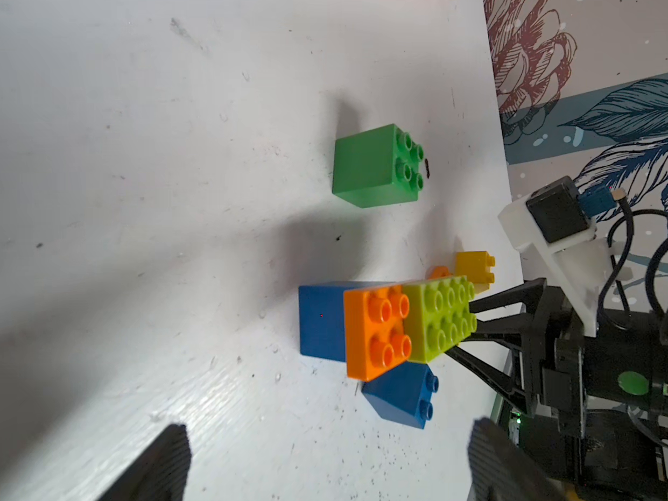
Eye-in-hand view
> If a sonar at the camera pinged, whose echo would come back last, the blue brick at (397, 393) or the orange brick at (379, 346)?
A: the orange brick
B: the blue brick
B
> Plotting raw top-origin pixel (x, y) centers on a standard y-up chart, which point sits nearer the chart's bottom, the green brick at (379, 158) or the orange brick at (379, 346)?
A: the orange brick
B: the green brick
B
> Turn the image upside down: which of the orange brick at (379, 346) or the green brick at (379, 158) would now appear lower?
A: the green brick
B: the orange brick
A
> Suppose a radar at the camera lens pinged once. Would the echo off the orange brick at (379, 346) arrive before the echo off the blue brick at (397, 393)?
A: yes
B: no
A
